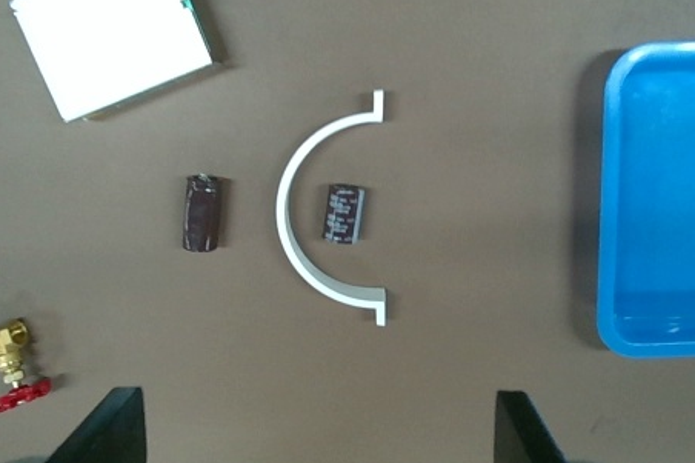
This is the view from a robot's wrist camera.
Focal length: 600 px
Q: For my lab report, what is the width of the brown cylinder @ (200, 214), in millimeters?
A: 30 mm
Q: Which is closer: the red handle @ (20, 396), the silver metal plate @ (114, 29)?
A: the silver metal plate
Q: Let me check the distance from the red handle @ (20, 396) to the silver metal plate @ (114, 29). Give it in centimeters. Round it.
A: 34 cm
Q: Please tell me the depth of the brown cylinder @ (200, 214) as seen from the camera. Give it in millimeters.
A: 497 mm
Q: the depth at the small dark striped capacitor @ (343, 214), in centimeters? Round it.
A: 49 cm
